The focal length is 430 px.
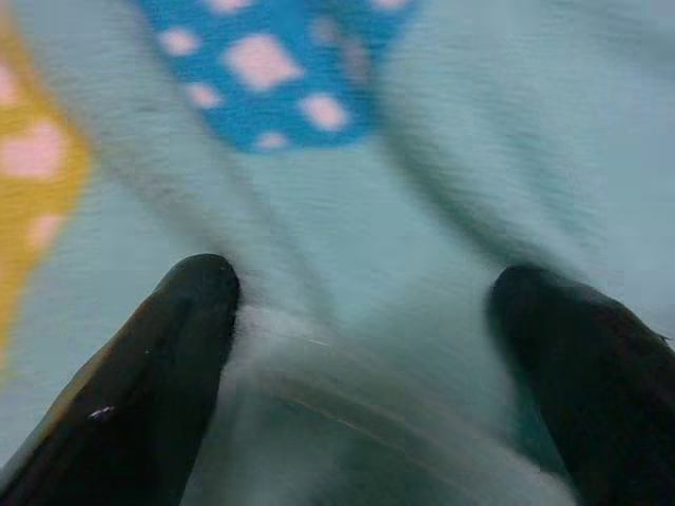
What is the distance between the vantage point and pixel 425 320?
100 mm

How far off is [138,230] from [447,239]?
7.5 cm

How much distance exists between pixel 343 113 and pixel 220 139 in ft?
0.104

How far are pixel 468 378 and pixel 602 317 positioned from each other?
0.111 ft

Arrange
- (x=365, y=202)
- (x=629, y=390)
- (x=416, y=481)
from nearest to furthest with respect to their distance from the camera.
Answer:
(x=629, y=390) → (x=416, y=481) → (x=365, y=202)

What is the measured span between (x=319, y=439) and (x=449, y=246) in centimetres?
5.4

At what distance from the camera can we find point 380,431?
8.8 cm

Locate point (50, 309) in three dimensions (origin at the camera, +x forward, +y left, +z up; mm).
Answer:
(99, 68, -13)

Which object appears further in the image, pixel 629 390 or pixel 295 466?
pixel 295 466

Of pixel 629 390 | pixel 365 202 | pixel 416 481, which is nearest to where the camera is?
pixel 629 390

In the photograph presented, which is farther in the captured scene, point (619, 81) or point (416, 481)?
point (619, 81)

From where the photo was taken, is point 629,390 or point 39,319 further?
point 39,319

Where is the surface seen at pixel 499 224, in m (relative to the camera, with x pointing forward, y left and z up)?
(0.101, -0.037, 0.007)

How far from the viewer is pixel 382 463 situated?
0.085 meters

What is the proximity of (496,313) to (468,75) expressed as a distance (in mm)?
59

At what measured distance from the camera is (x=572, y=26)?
0.113 metres

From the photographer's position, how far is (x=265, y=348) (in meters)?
0.092

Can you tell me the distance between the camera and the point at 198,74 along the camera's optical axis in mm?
108

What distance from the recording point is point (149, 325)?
0.069 m

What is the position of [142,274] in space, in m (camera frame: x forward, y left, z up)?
(0.099, 0.046, -0.005)

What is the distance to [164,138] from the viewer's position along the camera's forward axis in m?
0.104

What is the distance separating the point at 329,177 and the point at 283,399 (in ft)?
0.175

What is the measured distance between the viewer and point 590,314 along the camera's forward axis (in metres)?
0.073
